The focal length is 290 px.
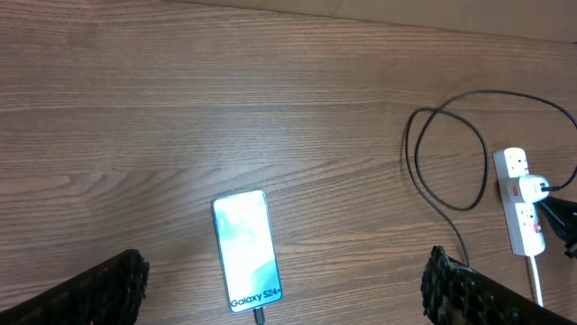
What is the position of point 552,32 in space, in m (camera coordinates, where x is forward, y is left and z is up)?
(0.664, -0.601, 0.297)

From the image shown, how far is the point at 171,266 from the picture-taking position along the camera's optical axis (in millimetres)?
388

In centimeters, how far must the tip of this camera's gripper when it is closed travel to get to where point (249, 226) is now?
33.0

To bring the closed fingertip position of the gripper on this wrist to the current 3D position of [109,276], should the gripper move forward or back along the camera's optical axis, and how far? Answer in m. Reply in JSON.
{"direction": "back", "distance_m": 0.018}

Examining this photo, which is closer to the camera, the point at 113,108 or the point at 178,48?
the point at 113,108

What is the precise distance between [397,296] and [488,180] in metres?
0.300

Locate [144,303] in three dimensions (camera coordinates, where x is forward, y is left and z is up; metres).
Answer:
(0.373, 0.185, -0.180)

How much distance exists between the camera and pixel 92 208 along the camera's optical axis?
14.57 inches

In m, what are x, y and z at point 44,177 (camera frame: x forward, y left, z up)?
(0.360, 0.304, -0.018)

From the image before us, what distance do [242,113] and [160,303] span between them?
0.283 meters

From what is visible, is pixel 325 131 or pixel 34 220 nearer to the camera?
pixel 34 220

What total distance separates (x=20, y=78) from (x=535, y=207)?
0.867 m

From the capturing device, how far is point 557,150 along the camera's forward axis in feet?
2.131

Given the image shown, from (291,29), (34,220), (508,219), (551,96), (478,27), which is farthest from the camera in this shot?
(551,96)

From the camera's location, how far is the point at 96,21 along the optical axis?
1.322 feet

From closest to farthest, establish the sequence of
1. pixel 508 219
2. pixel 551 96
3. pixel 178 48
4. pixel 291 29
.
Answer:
pixel 178 48, pixel 291 29, pixel 508 219, pixel 551 96

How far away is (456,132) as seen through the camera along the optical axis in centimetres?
56.8

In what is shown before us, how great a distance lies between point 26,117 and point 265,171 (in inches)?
12.27

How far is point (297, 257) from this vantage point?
440 millimetres

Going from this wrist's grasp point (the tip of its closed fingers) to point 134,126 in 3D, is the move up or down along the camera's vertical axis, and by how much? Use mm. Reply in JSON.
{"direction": "up", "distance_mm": 83}

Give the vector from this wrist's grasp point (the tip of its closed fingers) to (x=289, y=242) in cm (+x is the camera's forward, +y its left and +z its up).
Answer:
(34.4, -0.2, -8.5)

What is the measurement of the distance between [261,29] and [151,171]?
0.280m

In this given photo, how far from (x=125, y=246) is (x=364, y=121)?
408 millimetres

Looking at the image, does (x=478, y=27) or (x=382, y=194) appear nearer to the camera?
(x=382, y=194)

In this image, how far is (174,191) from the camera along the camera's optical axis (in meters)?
0.402

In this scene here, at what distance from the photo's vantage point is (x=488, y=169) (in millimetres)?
579

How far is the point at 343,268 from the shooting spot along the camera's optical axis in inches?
18.07
